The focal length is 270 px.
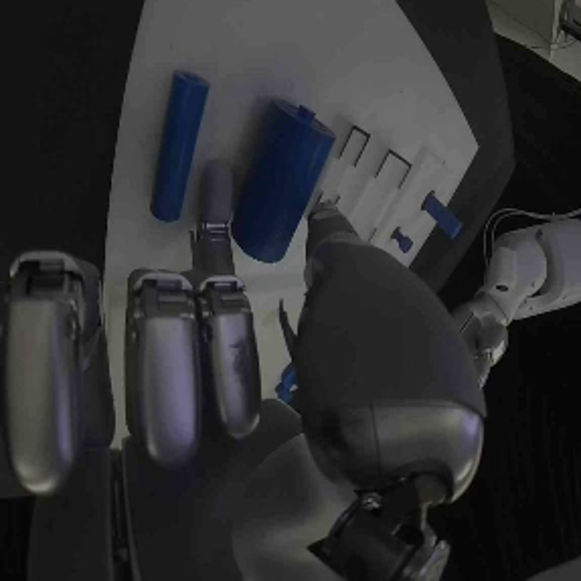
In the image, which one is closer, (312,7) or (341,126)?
(312,7)

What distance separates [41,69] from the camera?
0.057 metres

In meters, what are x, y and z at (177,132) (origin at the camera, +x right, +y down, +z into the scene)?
(-0.042, -0.047, 0.089)

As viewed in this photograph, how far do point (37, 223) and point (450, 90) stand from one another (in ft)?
0.999

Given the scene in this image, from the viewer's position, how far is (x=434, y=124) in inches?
8.18

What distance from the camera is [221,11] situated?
0.263 ft

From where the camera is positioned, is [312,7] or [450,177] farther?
[450,177]

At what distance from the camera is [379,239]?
0.257m

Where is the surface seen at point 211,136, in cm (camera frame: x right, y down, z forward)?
(-3.6, -5.6, 11.2)

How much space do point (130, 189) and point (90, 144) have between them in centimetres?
2.5

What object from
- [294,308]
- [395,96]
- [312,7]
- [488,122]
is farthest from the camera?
[488,122]

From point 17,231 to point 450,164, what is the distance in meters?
0.376

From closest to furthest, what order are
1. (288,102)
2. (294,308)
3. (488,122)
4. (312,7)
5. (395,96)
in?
1. (312,7)
2. (288,102)
3. (395,96)
4. (294,308)
5. (488,122)

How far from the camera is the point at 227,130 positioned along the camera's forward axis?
4.52 inches

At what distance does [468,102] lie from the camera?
0.731ft

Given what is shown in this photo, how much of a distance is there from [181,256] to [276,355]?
0.176m

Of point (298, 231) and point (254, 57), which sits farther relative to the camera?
point (298, 231)

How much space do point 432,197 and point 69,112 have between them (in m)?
0.300

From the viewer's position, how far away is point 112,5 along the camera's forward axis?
0.195 ft

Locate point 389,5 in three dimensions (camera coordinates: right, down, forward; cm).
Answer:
(6.2, -12.7, 11.5)

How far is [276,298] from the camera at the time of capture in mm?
202

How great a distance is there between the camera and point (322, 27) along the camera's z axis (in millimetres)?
106
